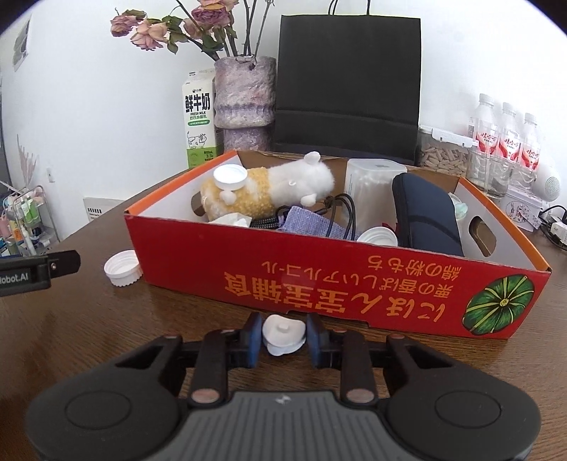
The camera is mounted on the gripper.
**depth check: the red box seen at (319,280) beyond the surface at (291,199)?
[A] Yes
[B] No**
B

**Which one is closer up, the small white stopper seen at (284,335) or the surface at (101,331)?
[A] the surface at (101,331)
[B] the small white stopper seen at (284,335)**
B

**Work out how far the worktop seen at (106,337) is from the camera's viewpoint.
[A] 9 cm
[B] 17 cm**
B

**Does the surface at (158,234) appear deeper in the image than the surface at (276,204)?
[A] No
[B] Yes**
A

**Which of the surface at (369,129) and the surface at (340,294) is the camera farther from?
[A] the surface at (369,129)
[B] the surface at (340,294)**
A

